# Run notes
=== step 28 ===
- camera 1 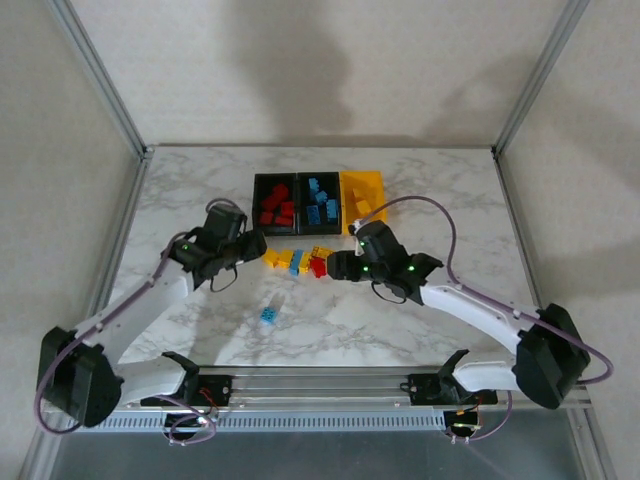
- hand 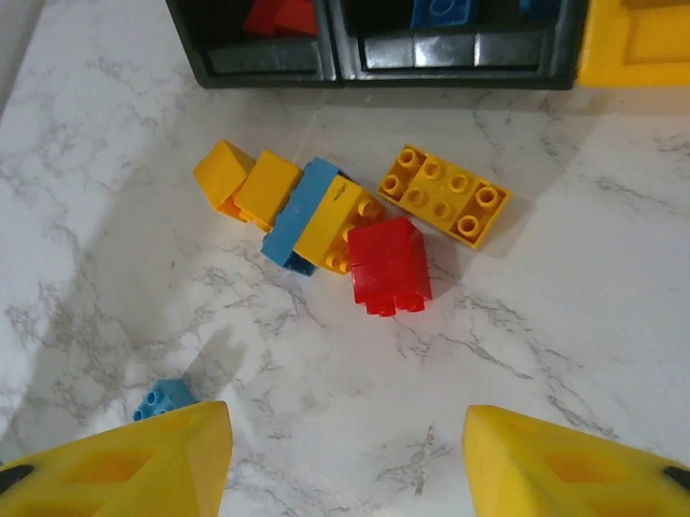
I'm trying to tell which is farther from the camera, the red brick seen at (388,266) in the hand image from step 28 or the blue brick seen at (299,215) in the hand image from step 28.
the blue brick
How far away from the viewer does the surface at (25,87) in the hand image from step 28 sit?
48.9 cm
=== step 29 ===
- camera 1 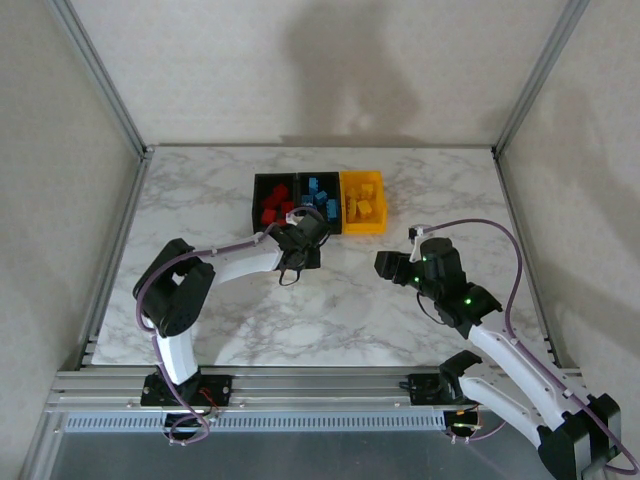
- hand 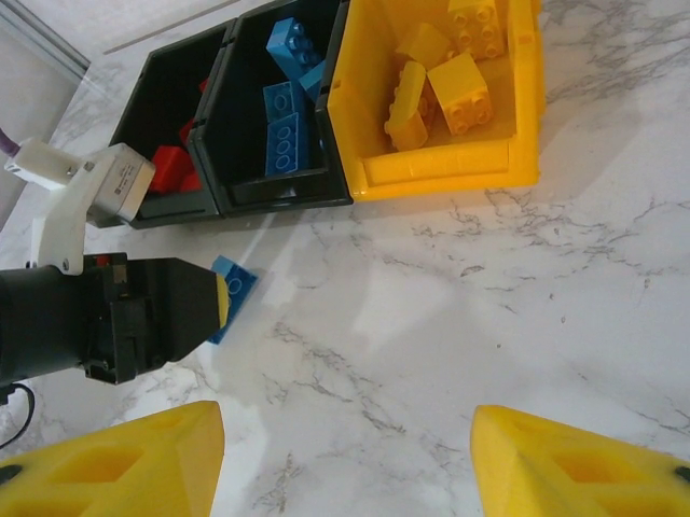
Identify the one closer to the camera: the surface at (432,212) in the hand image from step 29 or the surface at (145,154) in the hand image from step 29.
the surface at (432,212) in the hand image from step 29
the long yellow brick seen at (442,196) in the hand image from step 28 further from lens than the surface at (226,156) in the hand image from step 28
no
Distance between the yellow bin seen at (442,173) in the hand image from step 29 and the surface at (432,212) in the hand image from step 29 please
3.9 cm
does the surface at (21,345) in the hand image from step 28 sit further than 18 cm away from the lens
yes
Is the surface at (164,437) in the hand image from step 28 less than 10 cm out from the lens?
yes
